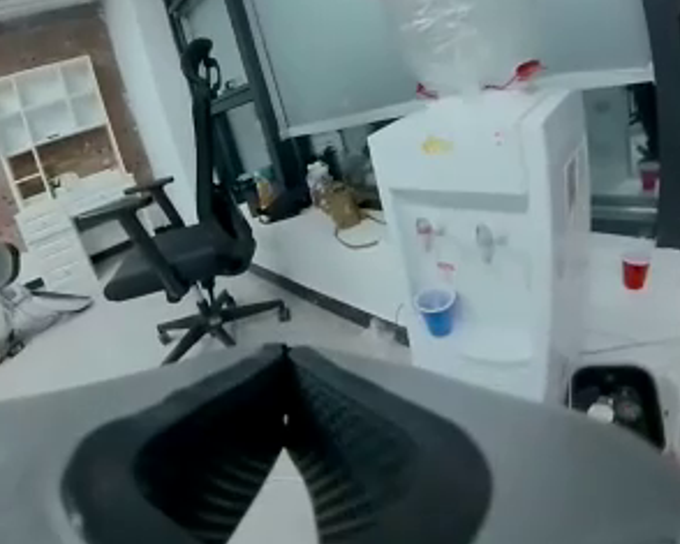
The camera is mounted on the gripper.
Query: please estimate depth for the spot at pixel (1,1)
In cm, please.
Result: Roughly 150.9 centimetres
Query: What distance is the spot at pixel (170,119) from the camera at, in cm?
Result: Roughly 219.5 centimetres
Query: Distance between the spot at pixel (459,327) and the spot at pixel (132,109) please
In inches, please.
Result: Roughly 135.9 inches
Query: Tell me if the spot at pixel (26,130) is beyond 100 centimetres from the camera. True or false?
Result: True
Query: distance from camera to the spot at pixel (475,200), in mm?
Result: Roughly 545 millimetres
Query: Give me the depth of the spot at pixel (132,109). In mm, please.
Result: Roughly 2755 millimetres
